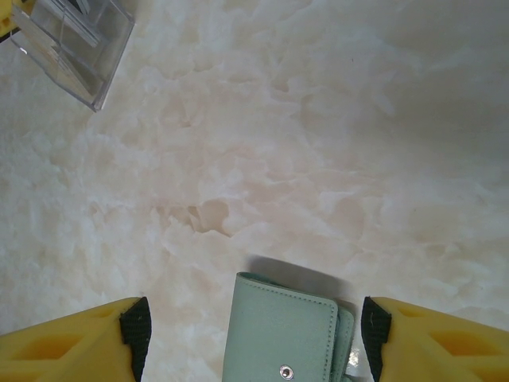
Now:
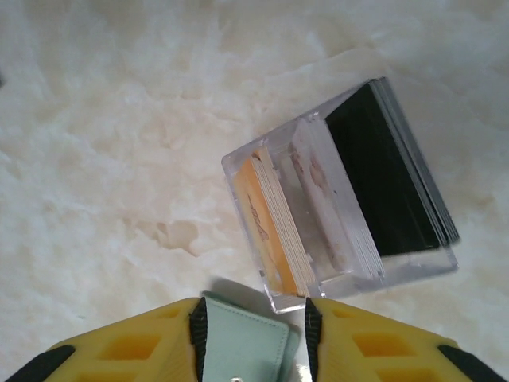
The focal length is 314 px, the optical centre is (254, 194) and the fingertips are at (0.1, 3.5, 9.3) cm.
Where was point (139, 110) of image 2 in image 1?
[158, 94]
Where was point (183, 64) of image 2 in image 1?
[192, 35]
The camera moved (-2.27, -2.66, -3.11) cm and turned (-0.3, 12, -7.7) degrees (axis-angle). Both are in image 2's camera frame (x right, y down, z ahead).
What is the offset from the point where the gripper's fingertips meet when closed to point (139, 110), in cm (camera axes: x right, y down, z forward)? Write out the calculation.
In image 1: (158, 94)
Lens distortion: small
Without the rotation = (158, 94) rotated by (0.3, -12, 7.7) degrees = (96, 66)
Disparity in y = 66 − 110 = -44 px
Pixels from centre = 66 − 194 = -128 px
Depth = (focal length × move down − pixels from centre × move ahead) / disparity = (314 × (-2.66) − (-128) × (-3.11)) / (-44) = (-835.24 − 398.08) / (-44) = -1233.32 / (-44) = 28.0 cm
Right of the camera = (x − centre x) × depth / focal length = (139 − 254) × 28.0 / 314 = -10.3 cm
Down from the camera = (y − centre y) × depth / focal length = (110 − 194) × 28.0 / 314 = -7.5 cm
From the fingertips = (right, down, depth) − fingertips = (-10.3, -7.5, 28.0) − (0.1, 3.5, 9.3) = (-10.4, -11.0, 18.7) cm
Would closing now pinch that exact spot? no
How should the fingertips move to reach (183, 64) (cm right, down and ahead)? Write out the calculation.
In image 1: (192, 35)
Lens distortion: small
Without the rotation = (192, 35) rotated by (0.3, -12, 7.7) degrees = (144, 12)
Disparity in y = 12 − 64 = -52 px
Pixels from centre = 12 − 194 = -182 px
Depth = (focal length × move down − pixels from centre × move ahead) / disparity = (314 × (-2.66) − (-182) × (-3.11)) / (-52) = (-835.24 − 566.02) / (-52) = -1401.26 / (-52) = 26.9 cm
Right of the camera ≈ -6.2 cm
Down from the camera ≈ -11.3 cm
From the fingertips = (right, down, depth) − fingertips = (-6.2, -11.3, 26.9) − (0.1, 3.5, 9.3) = (-6.3, -14.8, 17.6) cm
Would closing now pinch that exact spot? no
